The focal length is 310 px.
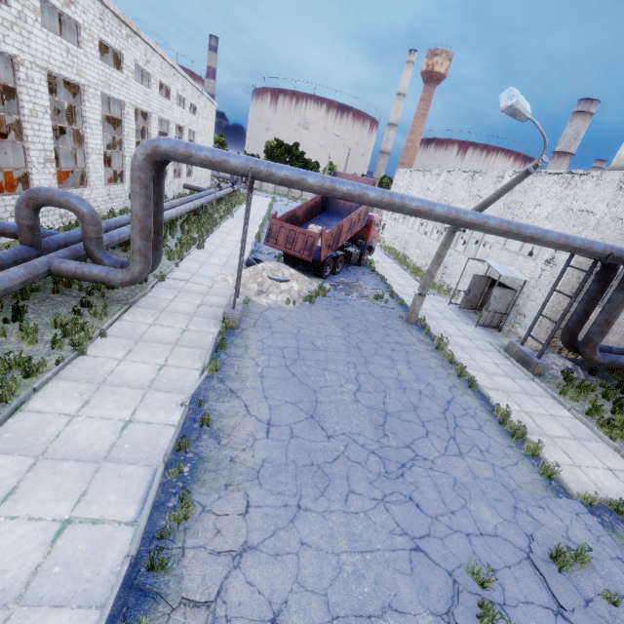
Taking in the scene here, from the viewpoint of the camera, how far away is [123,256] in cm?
1335

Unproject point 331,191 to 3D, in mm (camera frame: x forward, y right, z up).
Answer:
(9219, 591, 3558)

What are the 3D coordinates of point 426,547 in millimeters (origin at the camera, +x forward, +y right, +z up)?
(5379, 1975, -4059)

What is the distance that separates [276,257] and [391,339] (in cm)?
1040

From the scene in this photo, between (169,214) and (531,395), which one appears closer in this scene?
(531,395)

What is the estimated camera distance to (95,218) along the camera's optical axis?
1001cm

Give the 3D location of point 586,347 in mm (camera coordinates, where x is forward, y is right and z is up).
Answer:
(12602, 11085, -1437)

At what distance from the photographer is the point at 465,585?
4.97 m

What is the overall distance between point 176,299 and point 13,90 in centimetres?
1098

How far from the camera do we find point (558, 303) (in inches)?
552

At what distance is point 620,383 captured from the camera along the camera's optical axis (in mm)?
13070

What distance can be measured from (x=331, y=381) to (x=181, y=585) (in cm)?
576

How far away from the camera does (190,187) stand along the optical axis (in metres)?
35.6

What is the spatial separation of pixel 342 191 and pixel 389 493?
7809mm

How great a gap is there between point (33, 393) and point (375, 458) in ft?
24.2

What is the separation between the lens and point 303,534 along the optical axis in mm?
5129

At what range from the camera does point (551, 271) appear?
14.2 metres

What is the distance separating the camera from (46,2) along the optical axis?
1323 cm

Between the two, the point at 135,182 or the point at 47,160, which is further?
the point at 47,160

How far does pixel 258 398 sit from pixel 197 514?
3055 millimetres

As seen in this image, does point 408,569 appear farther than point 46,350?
No

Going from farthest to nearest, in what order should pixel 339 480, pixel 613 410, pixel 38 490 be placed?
1. pixel 613 410
2. pixel 339 480
3. pixel 38 490

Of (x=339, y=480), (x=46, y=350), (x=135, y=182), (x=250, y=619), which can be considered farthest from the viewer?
(x=135, y=182)
